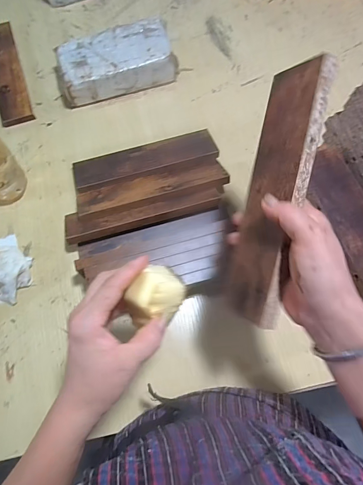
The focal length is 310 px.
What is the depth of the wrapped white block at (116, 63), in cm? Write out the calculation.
Opposite edges: (57, 77), (171, 47)
Actual size ≈ 22.1 cm
Size in pixels = √((171 − 57)² + (77 − 47)²) = 118 px
Depth = focal length × actual size / size in pixels = 310 × 22.1 / 118 = 58.1 cm
